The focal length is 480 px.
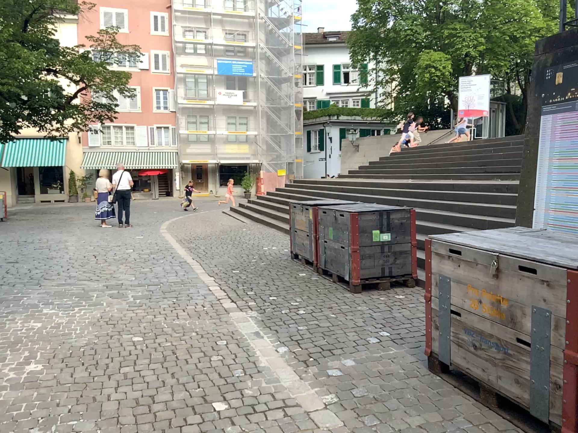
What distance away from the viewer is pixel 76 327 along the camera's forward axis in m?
4.61

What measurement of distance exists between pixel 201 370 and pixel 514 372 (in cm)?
215

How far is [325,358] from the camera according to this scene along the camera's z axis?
3781 millimetres

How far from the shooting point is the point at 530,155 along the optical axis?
3748mm

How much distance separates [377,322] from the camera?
4582 mm

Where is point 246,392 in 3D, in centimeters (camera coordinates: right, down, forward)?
(-26, 118, 323)

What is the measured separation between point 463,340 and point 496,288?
478 millimetres

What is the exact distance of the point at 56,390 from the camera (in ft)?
10.6

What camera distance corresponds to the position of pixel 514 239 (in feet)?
9.74

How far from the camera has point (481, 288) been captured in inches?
110

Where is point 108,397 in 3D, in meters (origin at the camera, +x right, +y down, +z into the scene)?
(-1.14, 1.17, 3.13)

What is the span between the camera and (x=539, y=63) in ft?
11.8

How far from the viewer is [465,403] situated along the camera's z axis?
117 inches

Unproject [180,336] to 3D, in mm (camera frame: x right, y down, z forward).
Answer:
(-941, 1086, 4375)

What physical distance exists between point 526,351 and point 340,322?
2.26 metres
